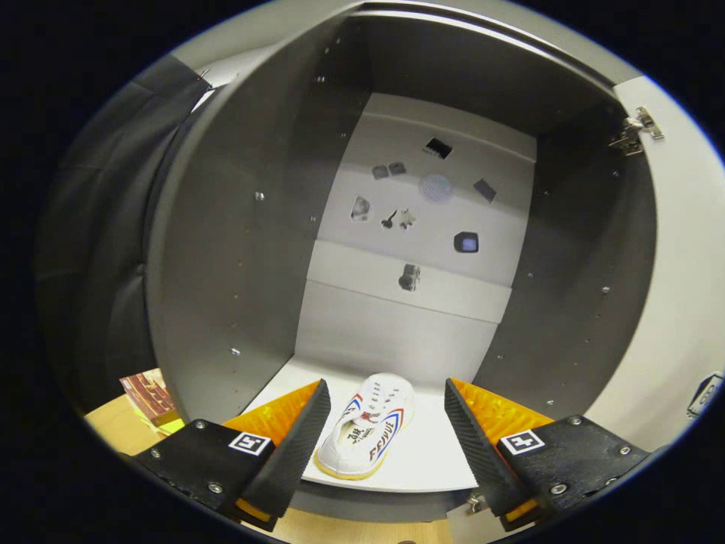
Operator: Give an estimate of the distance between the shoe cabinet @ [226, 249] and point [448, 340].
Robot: 38.1 cm or so.
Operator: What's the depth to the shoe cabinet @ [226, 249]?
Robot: Depth: 16.7 cm.
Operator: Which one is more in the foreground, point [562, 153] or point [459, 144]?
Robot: It looks like point [562, 153] is nearer.
